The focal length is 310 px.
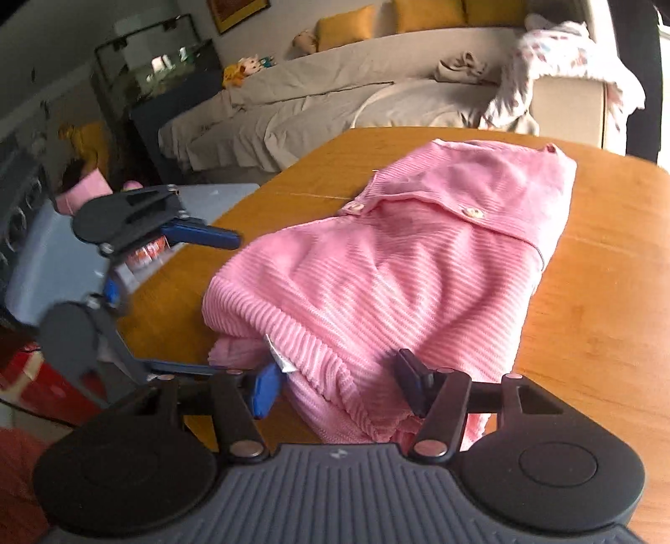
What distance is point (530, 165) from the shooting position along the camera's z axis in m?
0.222

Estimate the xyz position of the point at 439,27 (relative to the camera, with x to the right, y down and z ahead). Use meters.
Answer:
(0.500, -1.281, 1.105)

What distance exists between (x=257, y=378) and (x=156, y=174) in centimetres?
260.8

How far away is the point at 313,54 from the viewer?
154.4cm

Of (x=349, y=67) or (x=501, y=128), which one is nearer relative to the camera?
(x=501, y=128)

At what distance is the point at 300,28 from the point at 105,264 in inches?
88.21

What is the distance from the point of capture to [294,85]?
5.676 ft

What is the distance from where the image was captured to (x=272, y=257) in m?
0.190

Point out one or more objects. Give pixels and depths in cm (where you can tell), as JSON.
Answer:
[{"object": "pink ribbed sweater", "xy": [398, 272], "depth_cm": 17.1}, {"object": "floral blanket", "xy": [565, 55]}, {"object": "wooden table", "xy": [595, 293], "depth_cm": 16.4}, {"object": "grey box", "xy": [46, 251]}, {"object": "beige sofa", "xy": [335, 96]}]

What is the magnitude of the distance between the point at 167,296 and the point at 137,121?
7.789 ft

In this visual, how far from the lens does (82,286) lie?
146 millimetres

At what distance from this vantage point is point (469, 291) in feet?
0.509

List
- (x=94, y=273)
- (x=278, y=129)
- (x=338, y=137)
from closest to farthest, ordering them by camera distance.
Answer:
(x=94, y=273), (x=338, y=137), (x=278, y=129)

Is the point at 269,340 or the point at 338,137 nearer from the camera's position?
the point at 269,340

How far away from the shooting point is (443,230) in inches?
7.09

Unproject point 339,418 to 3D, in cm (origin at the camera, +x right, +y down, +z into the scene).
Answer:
(0.0, 5.7, 12.4)

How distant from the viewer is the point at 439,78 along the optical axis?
1089 mm

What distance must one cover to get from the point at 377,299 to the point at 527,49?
2.744ft
